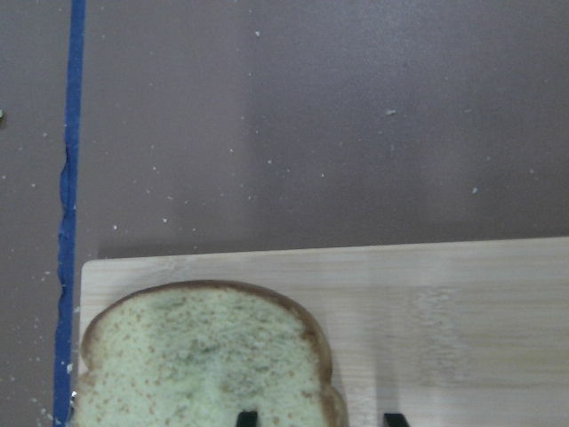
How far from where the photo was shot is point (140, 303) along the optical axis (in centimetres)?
16.9

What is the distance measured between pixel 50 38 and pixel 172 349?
0.658 ft

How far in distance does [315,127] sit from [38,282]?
17.0cm

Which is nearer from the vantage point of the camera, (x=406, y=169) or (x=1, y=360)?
(x=406, y=169)

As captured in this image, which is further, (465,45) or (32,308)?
(32,308)

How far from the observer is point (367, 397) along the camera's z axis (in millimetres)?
164

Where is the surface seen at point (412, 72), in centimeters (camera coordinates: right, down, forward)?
(6.0, -6.6, 19.3)

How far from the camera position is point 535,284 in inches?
6.17

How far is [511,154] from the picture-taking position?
0.586 ft

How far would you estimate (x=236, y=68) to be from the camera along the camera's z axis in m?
0.214

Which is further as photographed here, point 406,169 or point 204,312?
point 406,169

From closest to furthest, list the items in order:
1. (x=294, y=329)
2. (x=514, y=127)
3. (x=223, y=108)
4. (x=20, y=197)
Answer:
(x=294, y=329)
(x=514, y=127)
(x=223, y=108)
(x=20, y=197)

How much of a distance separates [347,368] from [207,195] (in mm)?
105

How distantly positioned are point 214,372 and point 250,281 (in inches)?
1.57

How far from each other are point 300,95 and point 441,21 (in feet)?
0.244

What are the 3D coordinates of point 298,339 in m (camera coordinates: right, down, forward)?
(0.005, 0.048, 0.157)

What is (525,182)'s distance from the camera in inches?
6.92

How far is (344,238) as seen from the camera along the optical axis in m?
0.189

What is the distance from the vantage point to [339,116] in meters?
0.198

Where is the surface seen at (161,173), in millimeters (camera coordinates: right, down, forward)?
(-65, -20, 215)

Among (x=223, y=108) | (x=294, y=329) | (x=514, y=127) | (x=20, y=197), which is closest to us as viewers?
(x=294, y=329)

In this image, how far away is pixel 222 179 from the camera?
8.15 inches

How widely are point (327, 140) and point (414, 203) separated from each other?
0.164ft
